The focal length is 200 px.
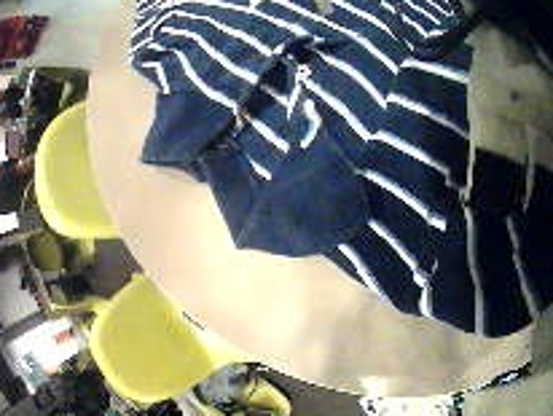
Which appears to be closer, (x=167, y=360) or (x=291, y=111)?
(x=291, y=111)

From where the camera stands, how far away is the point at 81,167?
1.224ft

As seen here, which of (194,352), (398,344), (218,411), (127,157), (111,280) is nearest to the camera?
(398,344)

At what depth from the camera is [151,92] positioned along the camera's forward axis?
21.0cm

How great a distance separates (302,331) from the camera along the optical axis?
171mm

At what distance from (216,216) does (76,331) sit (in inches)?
144.24

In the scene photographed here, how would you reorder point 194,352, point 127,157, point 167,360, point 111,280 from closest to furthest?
point 127,157 < point 167,360 < point 194,352 < point 111,280

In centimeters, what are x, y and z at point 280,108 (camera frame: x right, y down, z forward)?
(0.4, -8.0, 15.8)

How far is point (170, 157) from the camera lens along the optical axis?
154mm

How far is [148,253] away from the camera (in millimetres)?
242

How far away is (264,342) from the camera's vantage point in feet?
0.62

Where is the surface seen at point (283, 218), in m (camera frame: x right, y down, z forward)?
(0.005, 0.007, 0.138)

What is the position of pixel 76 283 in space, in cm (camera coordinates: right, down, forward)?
(-296.2, 91.8, 195.3)

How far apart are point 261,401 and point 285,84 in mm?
1641

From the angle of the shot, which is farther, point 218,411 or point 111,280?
point 111,280

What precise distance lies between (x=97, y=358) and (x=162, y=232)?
0.65 metres

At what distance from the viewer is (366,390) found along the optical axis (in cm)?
14.8

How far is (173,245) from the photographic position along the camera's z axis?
0.725 feet

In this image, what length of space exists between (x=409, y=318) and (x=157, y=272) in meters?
0.30

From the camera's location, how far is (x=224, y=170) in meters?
0.15

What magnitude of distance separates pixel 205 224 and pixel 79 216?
40.2 centimetres

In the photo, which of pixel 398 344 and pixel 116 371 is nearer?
pixel 398 344

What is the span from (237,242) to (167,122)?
124 millimetres
